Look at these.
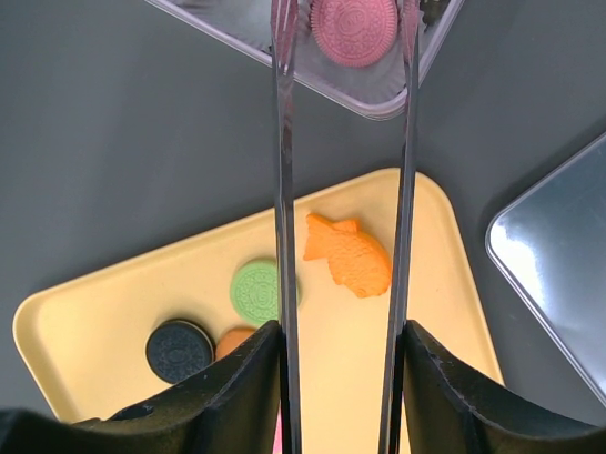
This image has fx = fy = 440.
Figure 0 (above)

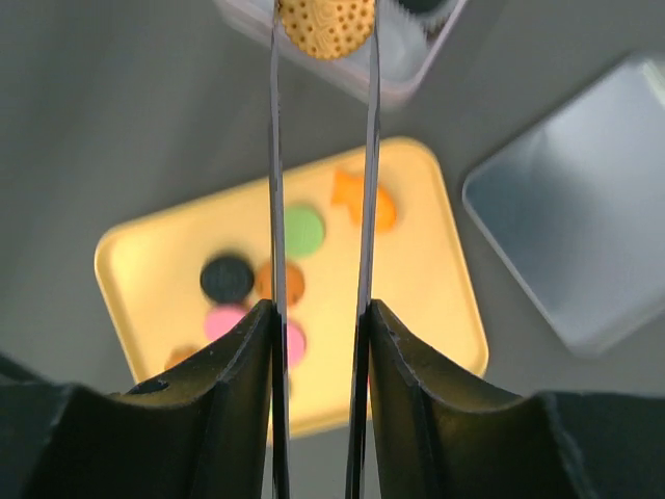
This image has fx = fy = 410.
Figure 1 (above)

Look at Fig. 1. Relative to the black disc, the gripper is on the right.
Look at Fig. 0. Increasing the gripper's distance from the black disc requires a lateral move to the right.
